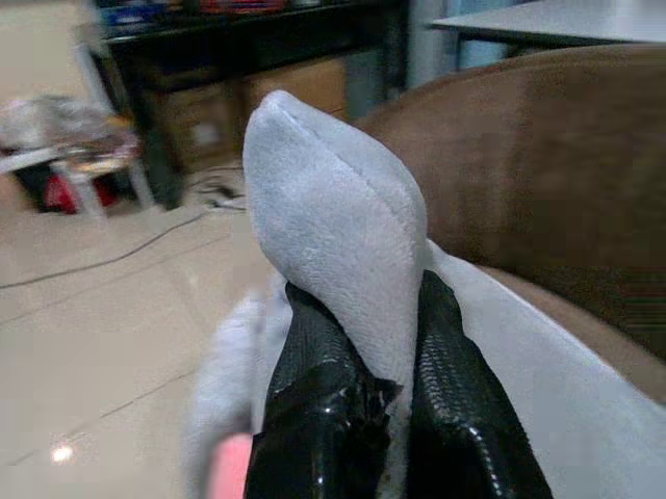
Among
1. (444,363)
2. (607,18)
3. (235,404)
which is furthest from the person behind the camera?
(607,18)

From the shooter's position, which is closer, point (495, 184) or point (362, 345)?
point (362, 345)

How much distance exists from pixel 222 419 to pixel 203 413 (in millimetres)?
47

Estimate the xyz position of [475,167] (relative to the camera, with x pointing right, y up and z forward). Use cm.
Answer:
(24.2, 13.6, 72.8)

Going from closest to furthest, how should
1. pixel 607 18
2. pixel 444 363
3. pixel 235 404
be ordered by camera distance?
pixel 444 363 → pixel 235 404 → pixel 607 18

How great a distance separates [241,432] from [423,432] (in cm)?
62.0

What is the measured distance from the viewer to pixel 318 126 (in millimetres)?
77

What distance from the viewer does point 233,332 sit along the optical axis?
712 millimetres

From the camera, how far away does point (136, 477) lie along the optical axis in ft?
2.951

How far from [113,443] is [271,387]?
1.115 metres

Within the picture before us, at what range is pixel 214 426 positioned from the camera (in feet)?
2.030

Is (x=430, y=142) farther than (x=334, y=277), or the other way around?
(x=430, y=142)

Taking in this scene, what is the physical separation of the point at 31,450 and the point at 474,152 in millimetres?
1148

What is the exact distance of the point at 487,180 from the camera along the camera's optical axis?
28.68 inches

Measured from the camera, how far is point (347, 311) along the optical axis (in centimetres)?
6.5

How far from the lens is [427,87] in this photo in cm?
76.0

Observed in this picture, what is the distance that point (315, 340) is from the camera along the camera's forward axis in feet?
0.208

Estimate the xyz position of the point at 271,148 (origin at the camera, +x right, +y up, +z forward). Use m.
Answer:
(-0.012, 0.018, 0.078)

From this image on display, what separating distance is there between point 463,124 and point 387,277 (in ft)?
2.362

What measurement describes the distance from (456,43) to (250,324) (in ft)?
2.711

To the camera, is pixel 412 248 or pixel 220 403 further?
pixel 220 403

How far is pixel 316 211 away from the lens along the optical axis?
2.80 inches

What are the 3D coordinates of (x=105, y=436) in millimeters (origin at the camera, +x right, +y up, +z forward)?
(-531, -439, 982)
